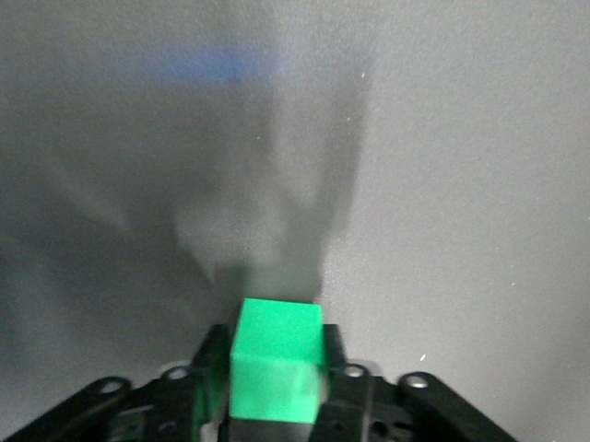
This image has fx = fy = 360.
For this image, determine the depth of pixel [232, 262]. The camera is 153 mm from pixel [232, 262].
Could you estimate how far pixel [143, 167] is from the camera? It's about 129 mm away.
Check if pixel [314, 269] is closer to camera than pixel [222, 117]. Write 1 for yes and 0 for no. 0
How far into the scene is pixel [328, 75], counting from the camera? 124 mm.
what depth is pixel [63, 51] at Around 109 mm.
how far pixel [63, 51] from pixel [14, 319] The distance is about 112 mm.
how far between pixel [328, 75] and pixel [314, 269] It comes to 81 mm.
What distance separates pixel [14, 319] from the camera? Depth: 148 mm.
